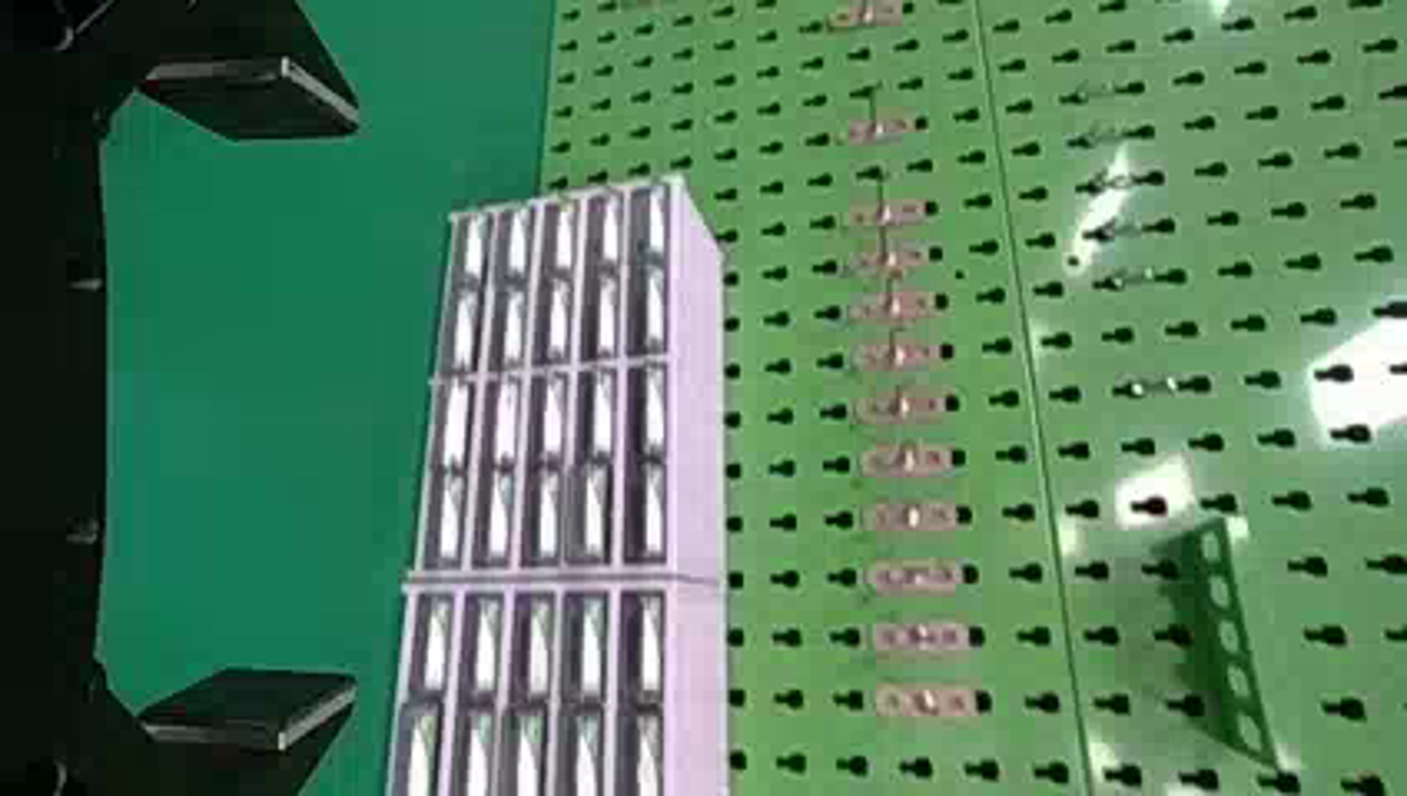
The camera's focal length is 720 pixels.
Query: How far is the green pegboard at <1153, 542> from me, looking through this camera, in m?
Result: 0.565
